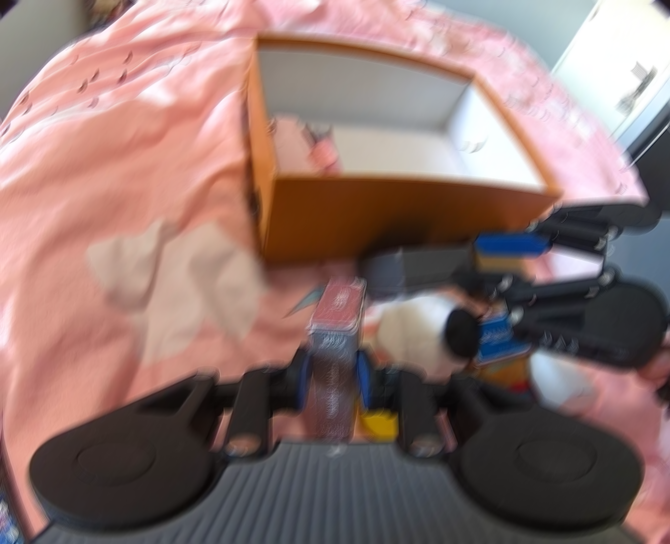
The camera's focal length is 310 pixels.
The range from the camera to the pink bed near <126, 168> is 0.20 m.
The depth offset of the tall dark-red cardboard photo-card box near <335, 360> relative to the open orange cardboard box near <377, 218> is -0.09 m.
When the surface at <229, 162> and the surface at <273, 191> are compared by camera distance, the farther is the surface at <229, 162>.
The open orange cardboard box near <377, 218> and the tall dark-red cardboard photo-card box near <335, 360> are 0.12 m apart.
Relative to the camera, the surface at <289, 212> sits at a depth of 0.19 m.
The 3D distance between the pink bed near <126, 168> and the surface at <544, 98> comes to 1.01 m.
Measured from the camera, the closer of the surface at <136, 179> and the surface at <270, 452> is the surface at <270, 452>.
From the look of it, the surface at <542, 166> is 0.26 m from the camera.
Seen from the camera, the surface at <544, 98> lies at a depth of 0.65 m.
